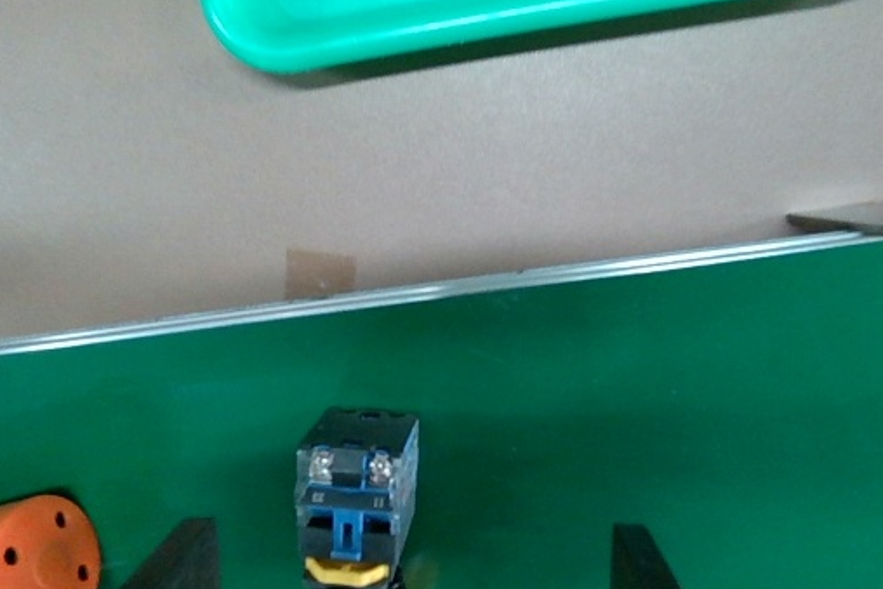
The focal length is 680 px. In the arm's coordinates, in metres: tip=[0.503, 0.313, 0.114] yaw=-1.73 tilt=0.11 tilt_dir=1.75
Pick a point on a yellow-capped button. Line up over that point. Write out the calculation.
Yellow-capped button: pixel (355, 544)
Going straight down, the gripper lands at: (446, 461)
Error right in the image ≈ -0.019 m
Error up in the image ≈ -0.007 m
Image right, in the arm's axes = (cos(yaw), sin(yaw)) = (cos(-1.73), sin(-1.73)) = (-0.159, -0.987)
Image up, in the arm's axes = (-sin(yaw), cos(yaw)) = (0.987, -0.159)
Move = error right × image right + error up × image up = -0.019 × (-0.159, -0.987) + (-0.007) × (0.987, -0.159) = (-0.004, 0.020) m
Target = tip + move = (0.503, 0.313) + (-0.004, 0.020) = (0.499, 0.333) m
Distance to move = √((-0.004)² + 0.020²) = 0.02040 m
Already lined up (within 0.02 m)? 0.02040 ≥ 0.02, so no
